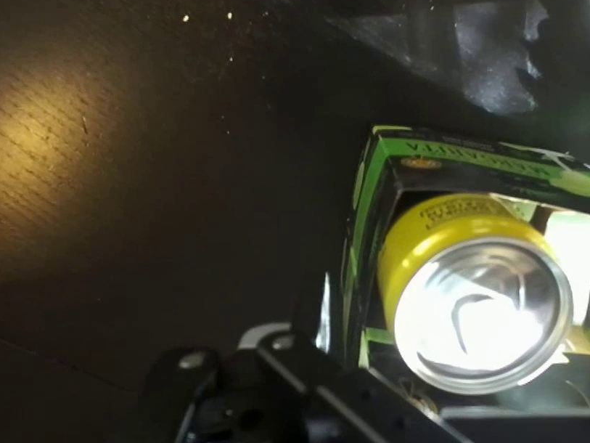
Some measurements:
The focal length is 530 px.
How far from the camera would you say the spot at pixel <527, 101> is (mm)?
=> 272 mm
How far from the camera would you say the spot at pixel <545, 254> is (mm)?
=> 144 mm
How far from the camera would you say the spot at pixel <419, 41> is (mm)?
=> 263 mm
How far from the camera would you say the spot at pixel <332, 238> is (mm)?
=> 308 mm
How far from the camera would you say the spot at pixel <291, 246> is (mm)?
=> 312 mm
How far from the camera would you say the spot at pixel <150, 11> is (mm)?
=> 266 mm
